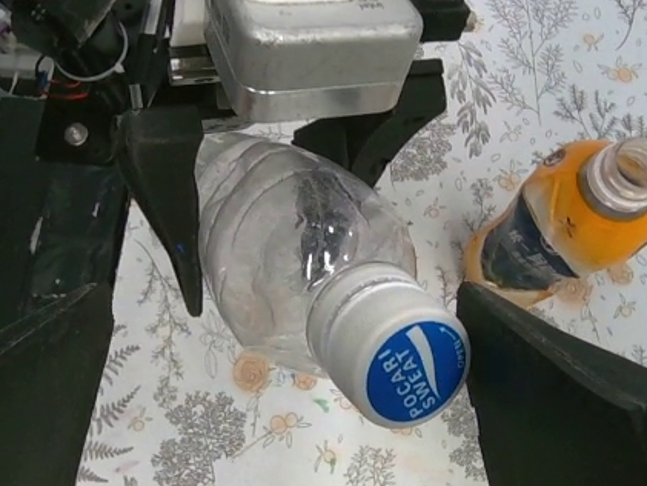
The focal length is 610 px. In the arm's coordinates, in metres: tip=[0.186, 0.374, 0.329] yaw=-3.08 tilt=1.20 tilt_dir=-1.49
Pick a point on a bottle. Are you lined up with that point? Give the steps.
Bottle: pixel (309, 263)
Where the gripper would land, going straight down: (284, 308)
Error right in the image ≈ 0.007 m
Error up in the image ≈ 0.011 m
Image right, in the arm's axes = (cos(yaw), sin(yaw)) = (cos(-3.08), sin(-3.08)) = (-0.998, -0.062)
Image up, in the arm's axes = (-sin(yaw), cos(yaw)) = (0.062, -0.998)
Move = error right × image right + error up × image up = 0.007 × (-0.998, -0.062) + 0.011 × (0.062, -0.998) = (-0.006, -0.011) m
New position = tip + move = (0.186, 0.374) + (-0.006, -0.011) = (0.180, 0.363) m
Distance to move = √((-0.006)² + (-0.011)²) = 0.013 m
Lined up (within 0.02 m)? 0.013 < 0.02, so yes
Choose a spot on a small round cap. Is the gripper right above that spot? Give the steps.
Small round cap: pixel (384, 337)
Where the gripper would land, going straight down: (284, 308)
Error right in the image ≈ 0.022 m
Error up in the image ≈ -0.012 m
Image right, in the arm's axes = (cos(yaw), sin(yaw)) = (cos(-3.08), sin(-3.08)) = (-0.998, -0.062)
Image up, in the arm's axes = (-sin(yaw), cos(yaw)) = (0.062, -0.998)
Move = error right × image right + error up × image up = 0.022 × (-0.998, -0.062) + (-0.012) × (0.062, -0.998) = (-0.023, 0.011) m
New position = tip + move = (0.186, 0.374) + (-0.023, 0.011) = (0.163, 0.385) m
Distance to move = √((-0.023)² + 0.011²) = 0.025 m
Lined up (within 0.02 m)? 0.025 ≥ 0.02, so no
